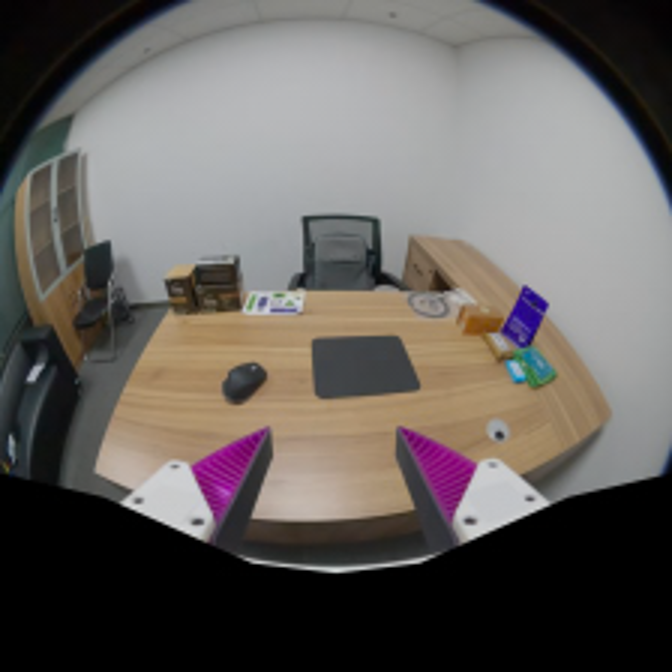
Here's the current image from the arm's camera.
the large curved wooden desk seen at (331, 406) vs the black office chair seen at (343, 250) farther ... the black office chair
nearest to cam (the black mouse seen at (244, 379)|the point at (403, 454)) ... the point at (403, 454)
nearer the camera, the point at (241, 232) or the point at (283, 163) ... the point at (283, 163)
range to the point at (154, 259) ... 71.5 in
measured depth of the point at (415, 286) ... 61.2 in
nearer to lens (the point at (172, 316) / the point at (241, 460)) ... the point at (241, 460)
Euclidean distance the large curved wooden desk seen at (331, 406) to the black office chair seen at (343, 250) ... 35.1 in
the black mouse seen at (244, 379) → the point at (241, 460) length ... 18.1 in
